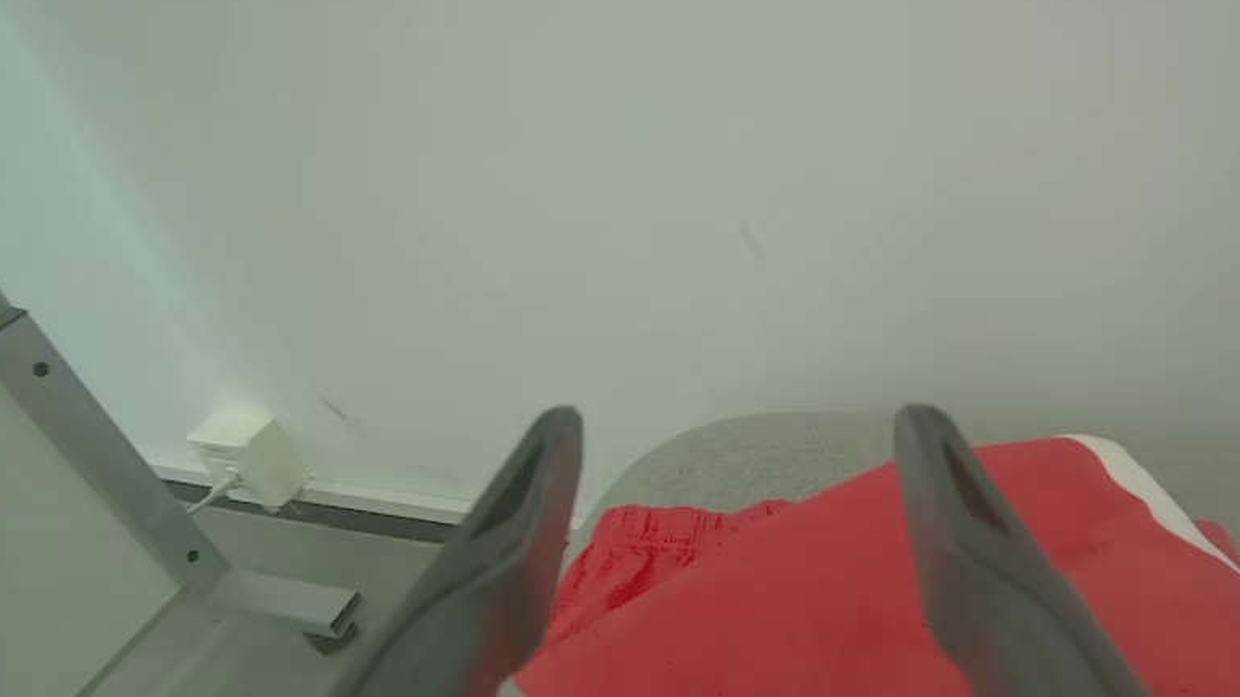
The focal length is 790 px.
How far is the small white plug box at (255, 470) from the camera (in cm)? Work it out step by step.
Real size ≈ 11.6 cm
Opposite edges: (225, 412), (276, 509)
Size in pixels = sqrt((276 - 225)^2 + (509 - 412)^2) = 110 px
Distance from the camera = focal length * real size / size in pixels = 790 * 11.6 / 110 = 83.3 cm
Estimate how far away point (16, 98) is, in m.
0.638
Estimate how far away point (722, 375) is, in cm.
57.9
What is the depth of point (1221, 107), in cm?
39.0
